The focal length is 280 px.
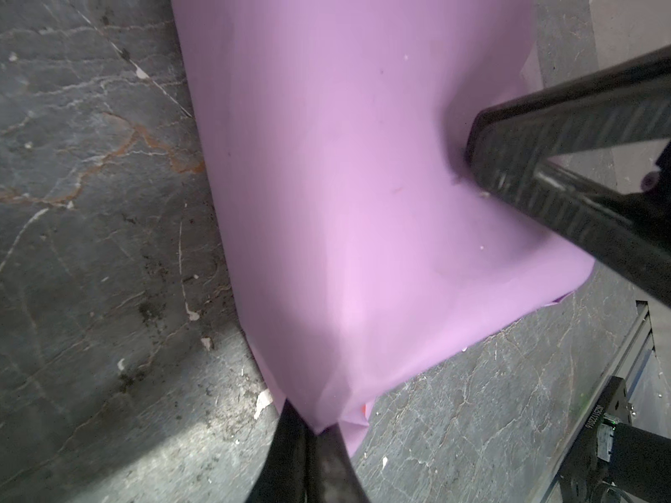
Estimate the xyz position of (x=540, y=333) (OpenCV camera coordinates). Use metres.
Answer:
(0.201, 0.076, 0.304)

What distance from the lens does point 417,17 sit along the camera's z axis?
0.07m

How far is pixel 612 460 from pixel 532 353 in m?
0.17

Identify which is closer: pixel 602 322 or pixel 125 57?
pixel 125 57

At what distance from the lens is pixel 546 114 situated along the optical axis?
0.237ft

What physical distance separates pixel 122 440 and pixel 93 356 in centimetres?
3.1

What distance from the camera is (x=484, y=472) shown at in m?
0.24

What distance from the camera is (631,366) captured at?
474 mm

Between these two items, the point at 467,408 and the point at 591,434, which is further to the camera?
the point at 591,434

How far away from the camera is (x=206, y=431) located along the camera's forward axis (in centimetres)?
11.6

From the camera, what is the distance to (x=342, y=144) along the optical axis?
60mm

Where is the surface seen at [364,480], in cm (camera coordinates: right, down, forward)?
(1.5, 11.9, 16.5)

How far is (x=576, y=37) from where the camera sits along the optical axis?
41.6 cm

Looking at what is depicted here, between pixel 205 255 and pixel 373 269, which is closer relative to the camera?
pixel 373 269

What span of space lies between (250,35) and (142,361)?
11.0 centimetres

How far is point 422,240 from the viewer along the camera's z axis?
7.5 centimetres

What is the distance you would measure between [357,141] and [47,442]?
0.432 ft

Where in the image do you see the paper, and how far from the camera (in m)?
[341, 196], 0.060 m
